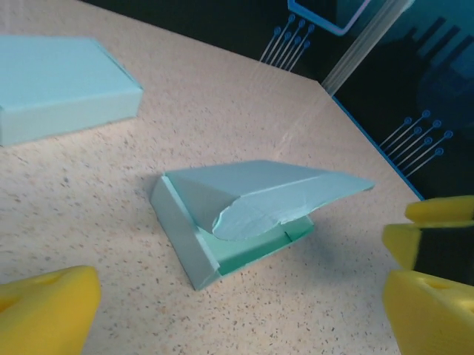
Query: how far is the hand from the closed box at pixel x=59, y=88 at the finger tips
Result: 0.278 m
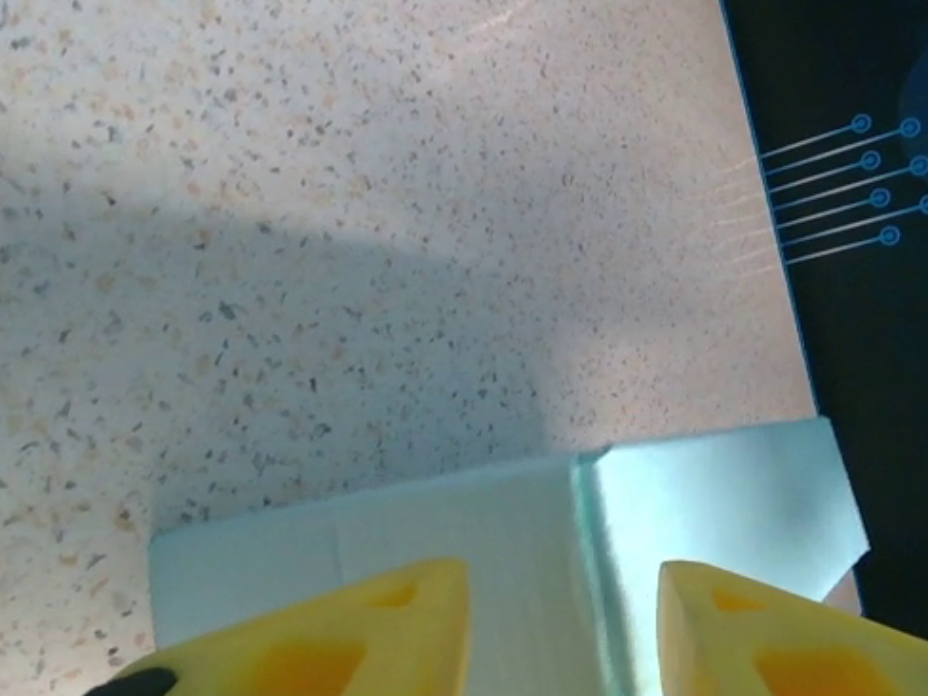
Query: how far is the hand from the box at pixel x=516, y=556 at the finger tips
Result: 0.010 m
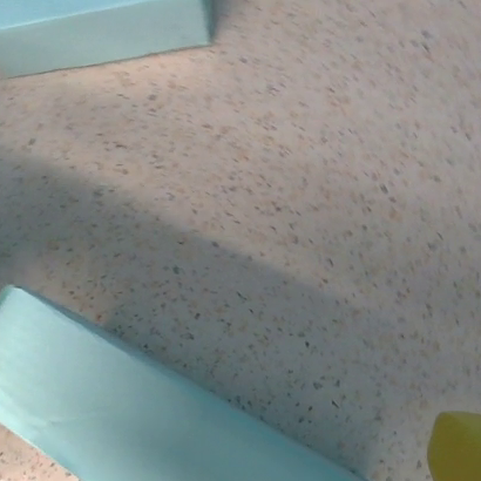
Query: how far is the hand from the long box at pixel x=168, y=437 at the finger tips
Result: 0.048 m
